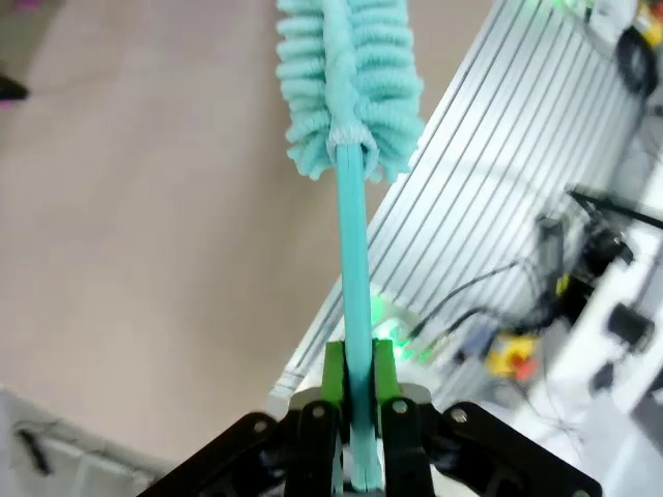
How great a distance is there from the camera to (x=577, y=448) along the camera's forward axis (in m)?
0.621

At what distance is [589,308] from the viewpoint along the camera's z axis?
2.005 ft

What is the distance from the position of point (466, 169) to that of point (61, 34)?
579 millimetres

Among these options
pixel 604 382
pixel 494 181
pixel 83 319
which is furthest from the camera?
pixel 604 382

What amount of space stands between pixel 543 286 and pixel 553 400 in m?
0.236

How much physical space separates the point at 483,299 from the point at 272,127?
49.3cm

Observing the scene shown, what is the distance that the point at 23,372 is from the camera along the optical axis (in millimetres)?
360

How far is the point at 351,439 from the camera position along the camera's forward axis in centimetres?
13.5

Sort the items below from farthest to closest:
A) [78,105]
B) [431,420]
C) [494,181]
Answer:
[494,181], [78,105], [431,420]

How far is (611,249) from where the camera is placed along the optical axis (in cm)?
59.2

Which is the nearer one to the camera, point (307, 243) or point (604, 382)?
point (307, 243)

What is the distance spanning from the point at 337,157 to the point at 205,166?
0.790 feet

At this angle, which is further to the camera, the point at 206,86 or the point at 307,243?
the point at 307,243

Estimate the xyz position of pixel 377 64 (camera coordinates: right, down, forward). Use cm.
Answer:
(1.8, -7.9, 14.3)

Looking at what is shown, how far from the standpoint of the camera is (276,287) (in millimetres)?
405

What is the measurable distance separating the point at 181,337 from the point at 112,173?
0.196 m

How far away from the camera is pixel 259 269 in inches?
15.51

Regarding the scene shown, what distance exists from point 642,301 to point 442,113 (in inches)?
25.32

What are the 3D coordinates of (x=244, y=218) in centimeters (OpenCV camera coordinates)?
(-9.1, -3.6, 37.2)

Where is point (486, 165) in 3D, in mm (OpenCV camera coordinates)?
(246, -145, 567)

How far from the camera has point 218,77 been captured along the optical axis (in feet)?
1.039

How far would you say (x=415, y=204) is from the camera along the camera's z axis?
56.4cm

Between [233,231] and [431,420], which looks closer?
[431,420]
